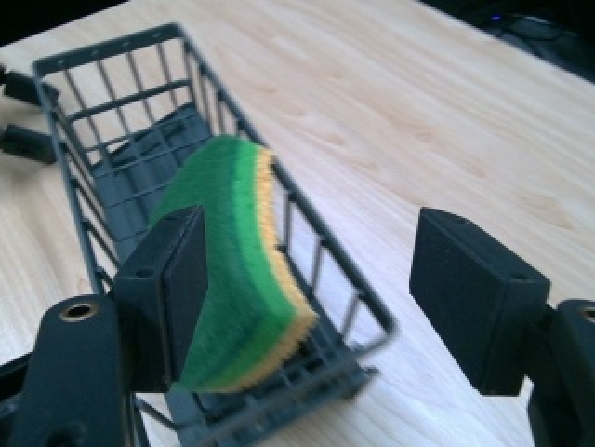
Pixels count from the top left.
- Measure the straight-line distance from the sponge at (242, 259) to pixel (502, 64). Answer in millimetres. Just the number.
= 388
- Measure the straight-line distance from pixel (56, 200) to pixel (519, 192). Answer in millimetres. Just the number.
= 351
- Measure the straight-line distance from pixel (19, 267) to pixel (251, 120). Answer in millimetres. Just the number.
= 211
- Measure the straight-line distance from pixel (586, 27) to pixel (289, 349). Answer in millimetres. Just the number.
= 1742
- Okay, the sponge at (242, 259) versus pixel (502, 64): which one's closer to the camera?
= sponge at (242, 259)
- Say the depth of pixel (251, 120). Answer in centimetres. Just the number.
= 35.3
